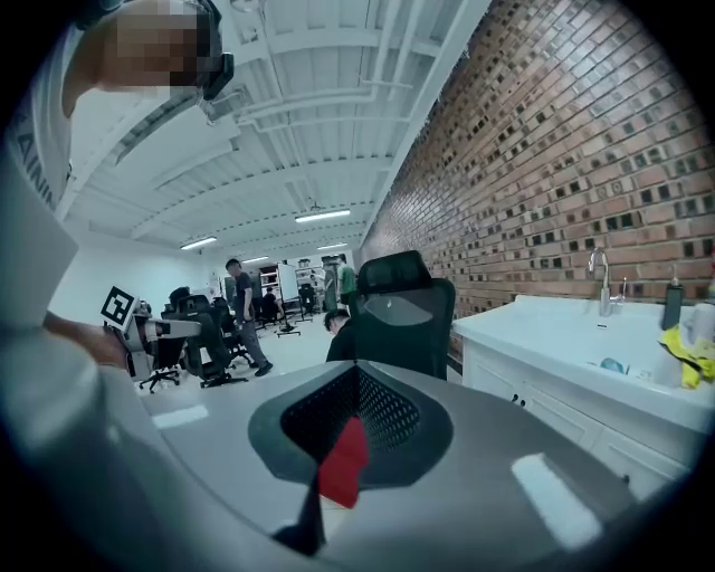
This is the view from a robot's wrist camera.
<question>hey which is further back, the chair at (402, 307) or the point at (263, 267)</question>
<answer>The point at (263, 267).</answer>
<question>Kindly provide the distance between the chair at (402, 307) and the point at (263, 267). Answer in feet.</question>
<answer>16.6 feet.</answer>
<question>How far is it from the point at (418, 244) over to the point at (451, 323), in feet?</question>
<answer>5.0 feet.</answer>
